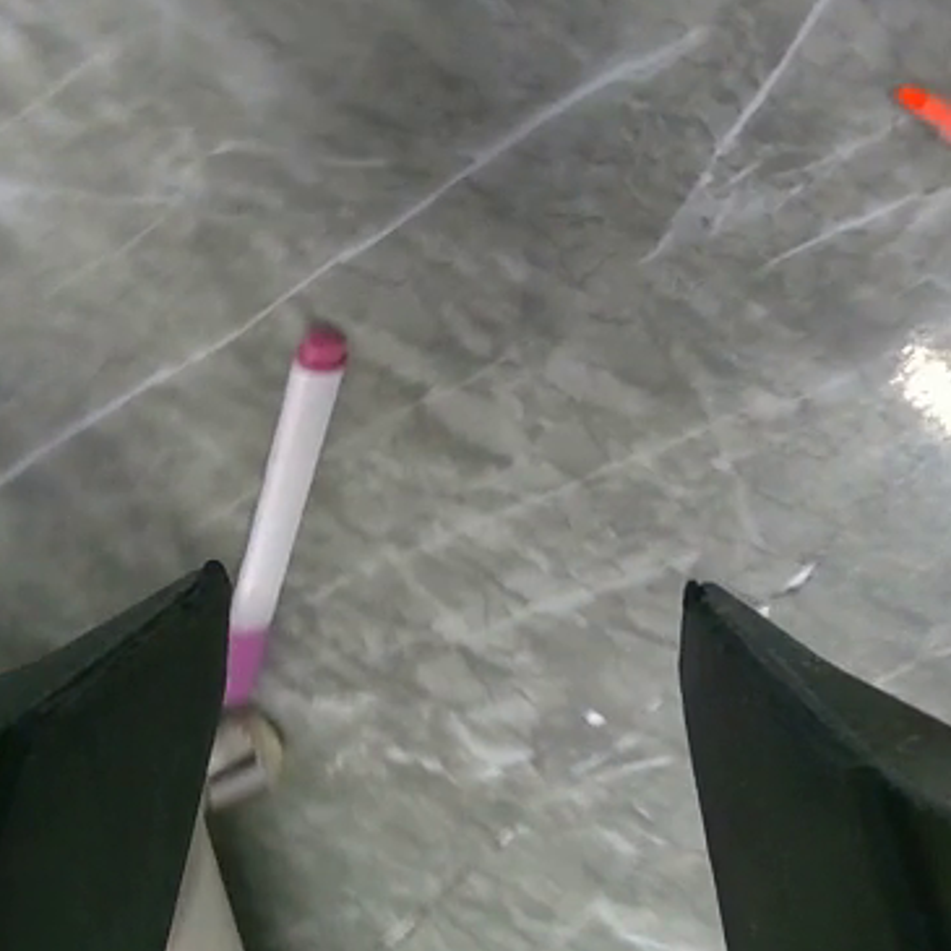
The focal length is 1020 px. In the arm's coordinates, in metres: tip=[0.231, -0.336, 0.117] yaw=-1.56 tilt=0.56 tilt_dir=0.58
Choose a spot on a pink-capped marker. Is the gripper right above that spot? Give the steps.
Pink-capped marker: pixel (321, 358)
Going straight down, the gripper lands at: (620, 384)
Offset right in the image: about -0.074 m
Offset up in the image: about 0.002 m
Image right, in the arm's axes = (cos(yaw), sin(yaw)) = (cos(-1.56), sin(-1.56)) = (0.011, -1.000)
Image up, in the arm's axes = (-sin(yaw), cos(yaw)) = (1.000, 0.011)
Move = offset right * image right + offset up * image up = -0.074 * (0.011, -1.000) + 0.002 * (1.000, 0.011) = (0.001, 0.074) m
New position = tip + move = (0.231, -0.336) + (0.001, 0.074) = (0.232, -0.262) m
Length of the move = sqrt(0.001^2 + 0.074^2) = 0.074 m
Lined up (within 0.02 m)? 0.074 >= 0.02, so no
